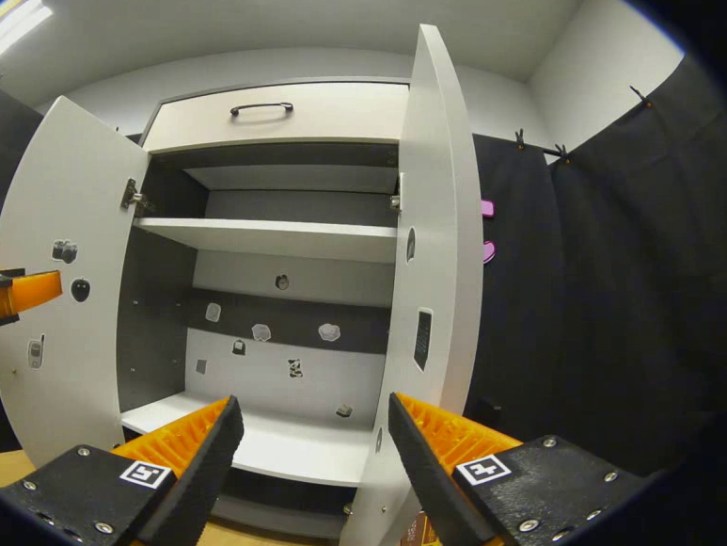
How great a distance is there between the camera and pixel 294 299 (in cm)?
64.2

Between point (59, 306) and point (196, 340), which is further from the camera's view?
point (196, 340)

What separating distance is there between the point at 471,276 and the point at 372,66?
1.907 metres

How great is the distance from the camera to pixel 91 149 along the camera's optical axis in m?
0.263

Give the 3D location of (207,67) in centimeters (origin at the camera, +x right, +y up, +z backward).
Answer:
(-89.4, 145.2, -125.2)

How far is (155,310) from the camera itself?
0.490m

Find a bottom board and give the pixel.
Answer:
[282,441]

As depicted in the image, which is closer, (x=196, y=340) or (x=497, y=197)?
(x=196, y=340)

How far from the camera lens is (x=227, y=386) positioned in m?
0.605

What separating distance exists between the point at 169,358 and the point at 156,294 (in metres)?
0.176

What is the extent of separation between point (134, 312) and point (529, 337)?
39.20 inches

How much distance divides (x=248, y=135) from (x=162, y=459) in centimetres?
47.9

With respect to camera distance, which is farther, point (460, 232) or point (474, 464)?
point (460, 232)

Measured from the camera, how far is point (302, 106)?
0.413 m

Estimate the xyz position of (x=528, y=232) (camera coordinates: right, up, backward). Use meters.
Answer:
(0.541, 0.140, -0.867)

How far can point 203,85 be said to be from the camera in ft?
4.003

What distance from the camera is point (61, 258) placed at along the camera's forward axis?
245 millimetres

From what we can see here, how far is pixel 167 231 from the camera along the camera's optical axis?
442 mm
